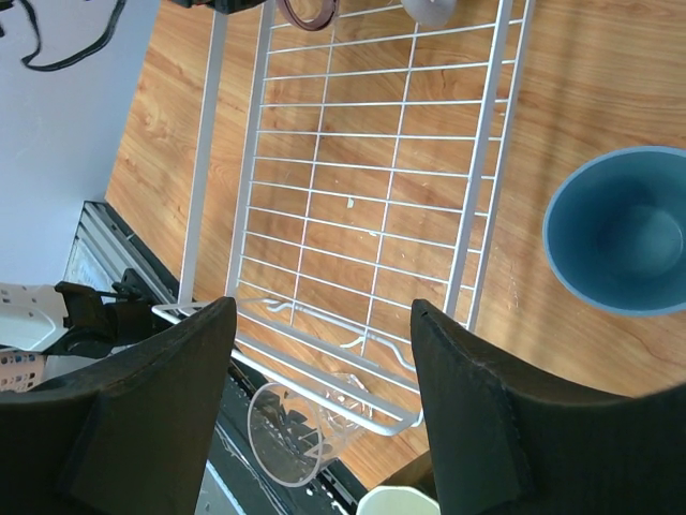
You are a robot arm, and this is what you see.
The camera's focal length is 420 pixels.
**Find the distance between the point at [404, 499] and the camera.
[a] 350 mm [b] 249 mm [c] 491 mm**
b

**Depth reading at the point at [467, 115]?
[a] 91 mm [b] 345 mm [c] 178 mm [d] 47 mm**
b

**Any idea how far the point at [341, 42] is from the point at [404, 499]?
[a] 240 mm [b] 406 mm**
b

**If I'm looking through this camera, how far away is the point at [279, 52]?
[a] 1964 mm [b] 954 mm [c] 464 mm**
c

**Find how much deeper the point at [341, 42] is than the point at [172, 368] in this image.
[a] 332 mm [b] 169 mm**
a

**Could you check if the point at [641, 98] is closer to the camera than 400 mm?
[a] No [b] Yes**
b

